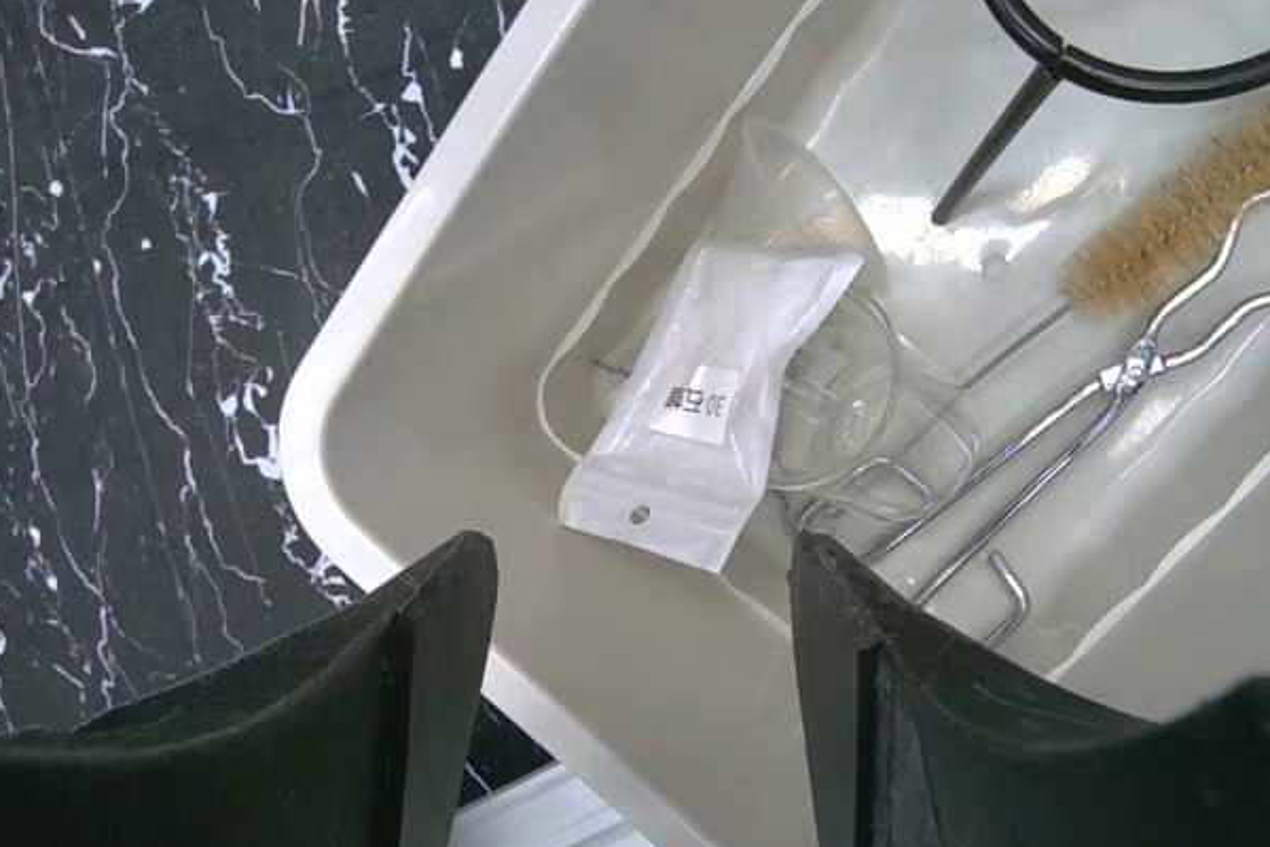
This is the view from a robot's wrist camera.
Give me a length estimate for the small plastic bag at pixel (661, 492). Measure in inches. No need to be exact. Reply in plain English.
Somewhere around 4 in.
